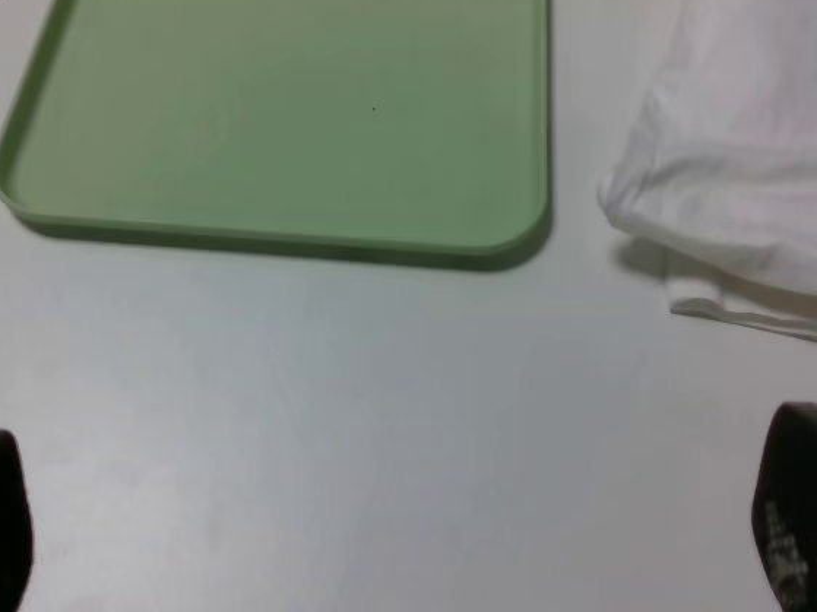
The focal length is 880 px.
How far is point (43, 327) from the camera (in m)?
0.389
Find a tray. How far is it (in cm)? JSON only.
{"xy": [275, 70], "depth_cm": 45.9}
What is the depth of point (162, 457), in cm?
35.9
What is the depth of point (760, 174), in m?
0.402
